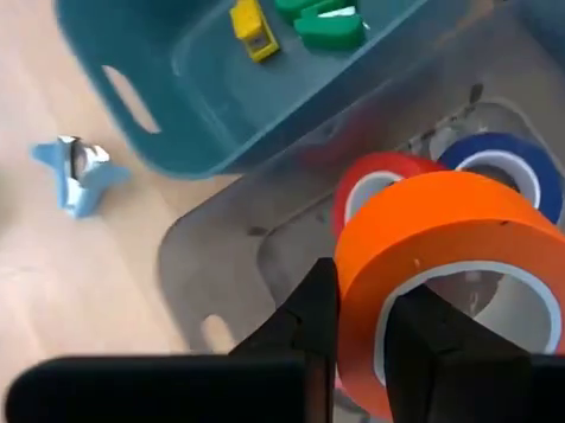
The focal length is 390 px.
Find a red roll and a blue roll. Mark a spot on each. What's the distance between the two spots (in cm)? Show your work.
Red roll: pixel (385, 168), depth ≈ 18.3 cm
Blue roll: pixel (497, 151), depth ≈ 18.5 cm
Difference across the image ≈ 5.5 cm
Depth difference = 18.5 - 18.3 = 0.2 cm
Straight-line distance = sqrt(difference across the image^2 + depth difference^2) = sqrt(5.5^2 + 0.2^2) = 5.5 cm
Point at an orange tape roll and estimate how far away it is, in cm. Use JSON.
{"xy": [448, 223], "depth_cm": 7.7}
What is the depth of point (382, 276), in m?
0.08
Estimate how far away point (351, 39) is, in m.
0.22
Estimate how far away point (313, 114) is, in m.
0.17
